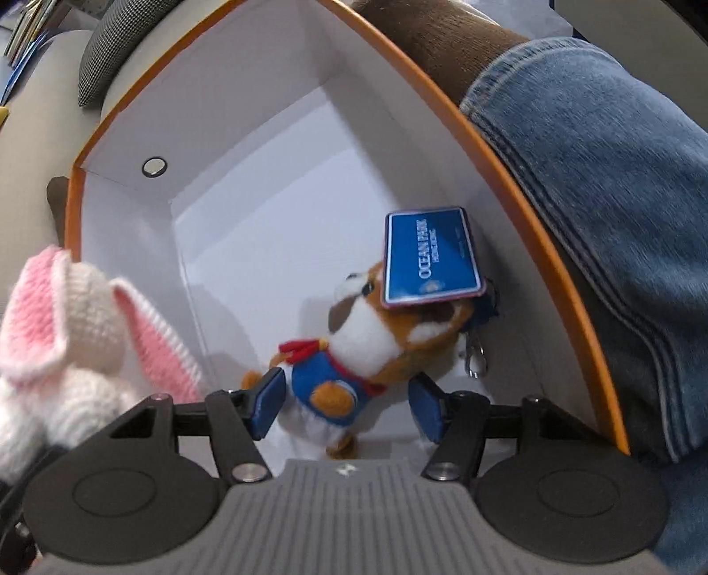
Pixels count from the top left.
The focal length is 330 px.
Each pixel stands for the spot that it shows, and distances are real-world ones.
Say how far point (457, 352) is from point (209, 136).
Roughly 21.0 cm

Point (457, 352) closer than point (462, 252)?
No

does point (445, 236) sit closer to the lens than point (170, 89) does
Yes

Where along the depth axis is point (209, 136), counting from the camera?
Roughly 19.7 cm

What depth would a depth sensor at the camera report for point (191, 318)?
Roughly 21.5 cm

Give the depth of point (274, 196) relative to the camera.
Roughly 19.7 cm

